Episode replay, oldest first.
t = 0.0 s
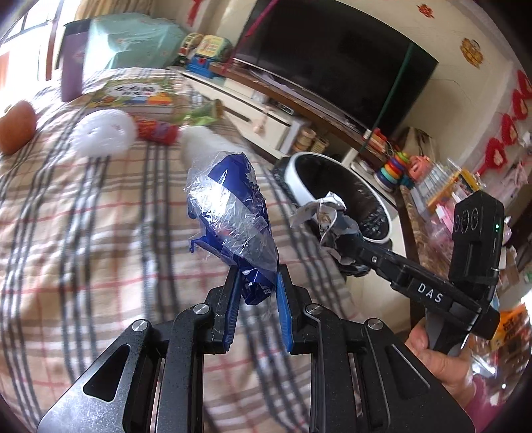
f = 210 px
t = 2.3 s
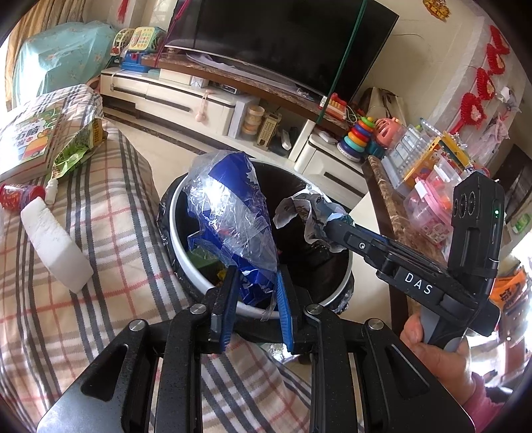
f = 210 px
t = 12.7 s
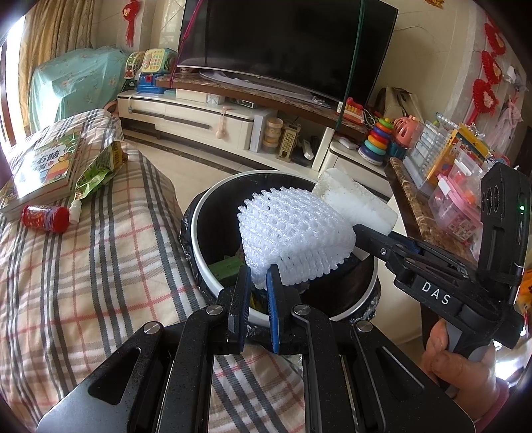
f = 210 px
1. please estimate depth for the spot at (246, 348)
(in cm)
14.0
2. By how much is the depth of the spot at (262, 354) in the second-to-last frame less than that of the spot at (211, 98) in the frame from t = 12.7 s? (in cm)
85.3
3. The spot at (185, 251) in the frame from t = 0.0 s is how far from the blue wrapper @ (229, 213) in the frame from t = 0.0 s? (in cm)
7.9
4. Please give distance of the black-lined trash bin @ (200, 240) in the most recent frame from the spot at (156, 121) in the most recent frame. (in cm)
134.3
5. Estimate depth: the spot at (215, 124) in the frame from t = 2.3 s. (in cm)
101.2
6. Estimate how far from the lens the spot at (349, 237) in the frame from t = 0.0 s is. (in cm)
16.5
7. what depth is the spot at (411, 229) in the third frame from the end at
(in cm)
53.2
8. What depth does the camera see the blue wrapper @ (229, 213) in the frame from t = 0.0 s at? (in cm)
11.9
